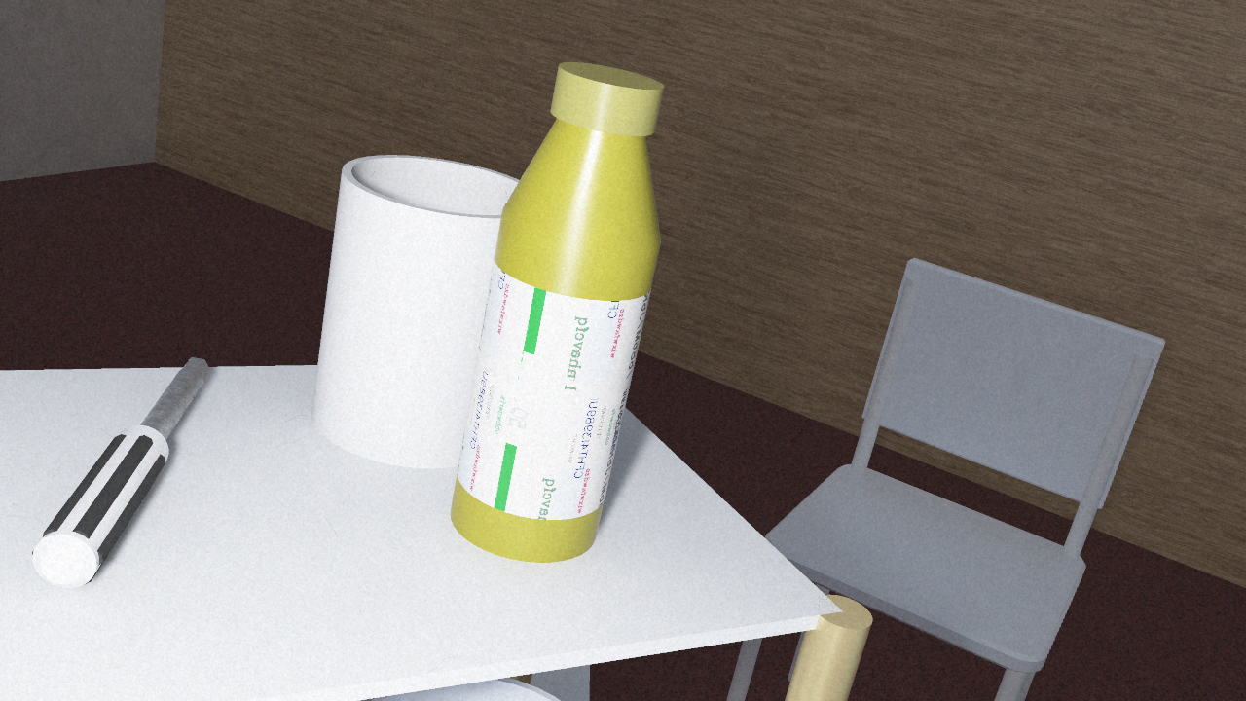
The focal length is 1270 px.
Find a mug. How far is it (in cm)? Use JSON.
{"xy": [406, 306], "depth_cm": 40.2}
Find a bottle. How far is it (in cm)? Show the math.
Position in the image: (562, 323)
Edge pixels: (515, 558), (613, 68)
Span in the image = √((613 - 515)² + (558 - 68)²) = 500 px
Real span ≈ 14.7 cm
Depth = focal length × real span / span in the image = 1270 × 14.7 / 500 = 37.3 cm
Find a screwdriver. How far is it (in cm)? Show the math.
Position in the image: (114, 488)
Edge pixels: (101, 455), (151, 486)
Span in the image = √((151 - 101)² + (486 - 455)²) = 59 px
Real span ≈ 1.6 cm
Depth = focal length × real span / span in the image = 1270 × 1.6 / 59 = 34.4 cm
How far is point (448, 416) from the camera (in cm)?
42.0
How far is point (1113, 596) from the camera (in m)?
3.006
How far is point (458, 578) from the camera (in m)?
0.367
